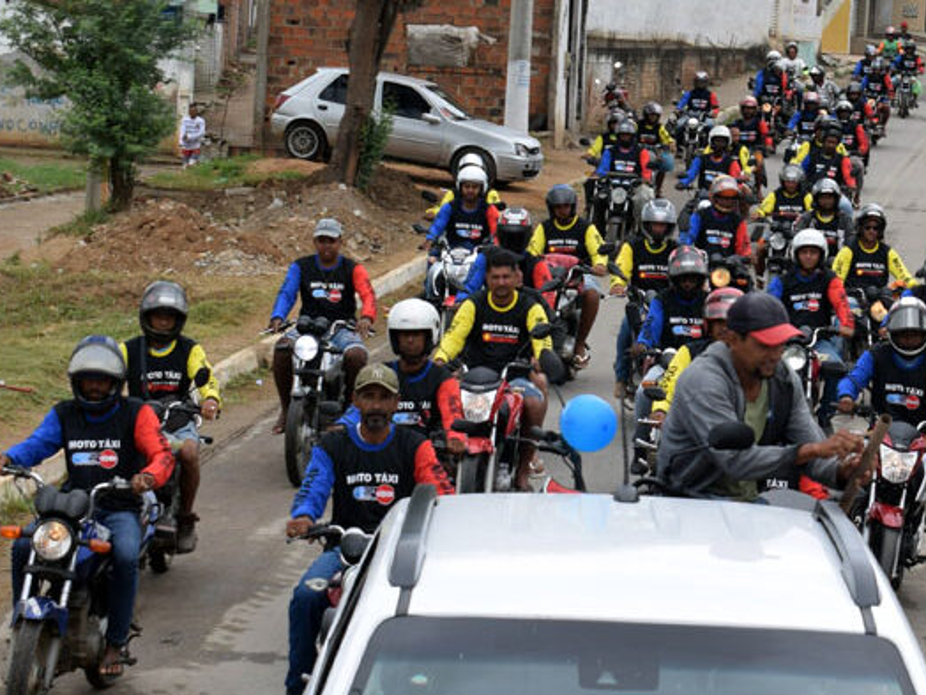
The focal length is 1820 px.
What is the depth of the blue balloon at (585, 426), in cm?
770.7
